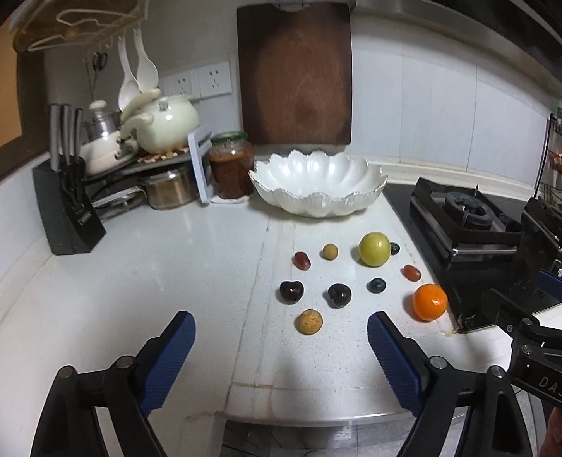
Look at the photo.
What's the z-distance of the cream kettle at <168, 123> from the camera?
17.4 in
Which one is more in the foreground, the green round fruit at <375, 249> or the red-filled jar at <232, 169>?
The green round fruit
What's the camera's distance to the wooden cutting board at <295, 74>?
18.9 in
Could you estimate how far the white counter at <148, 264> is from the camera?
14.1 in
